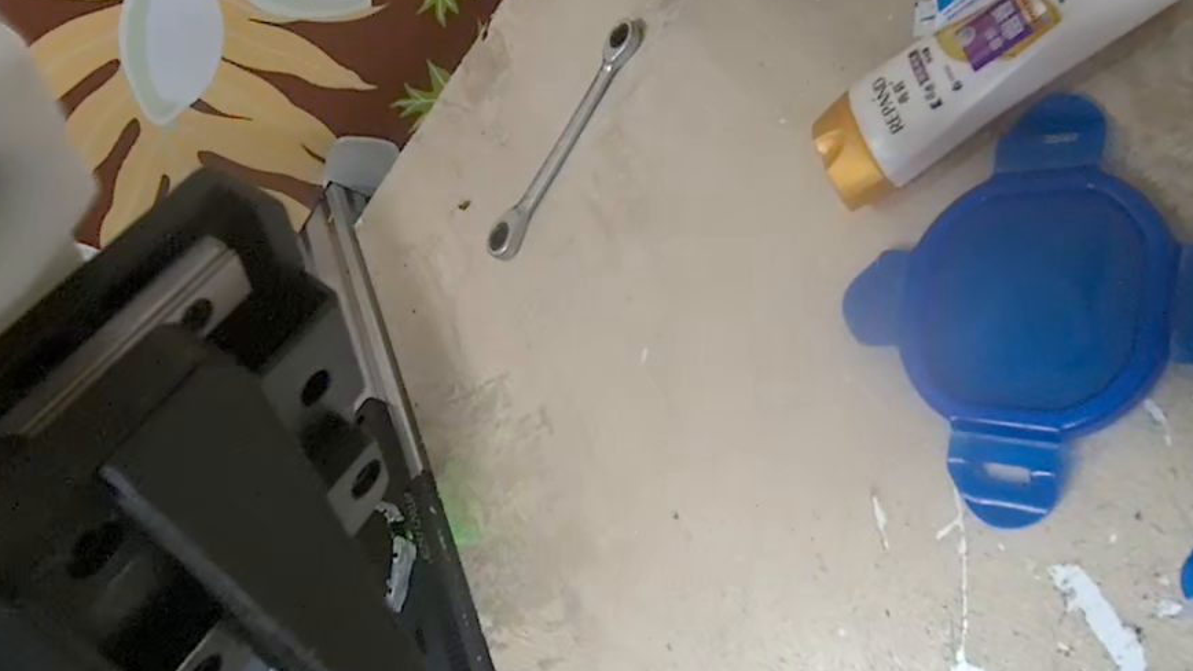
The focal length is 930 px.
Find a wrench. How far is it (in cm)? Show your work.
Location: (630, 32)
Edges: (495, 257), (636, 19)
Span in pixels = √((636 - 495)² + (257 - 19)²) = 277 px
Actual span ≈ 14.1 cm
Depth = focal length × actual span / span in pixels = 930 × 14.1 / 277 = 47.3 cm
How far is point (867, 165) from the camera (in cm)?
33.5
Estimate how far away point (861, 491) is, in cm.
32.3
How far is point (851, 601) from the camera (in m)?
0.32
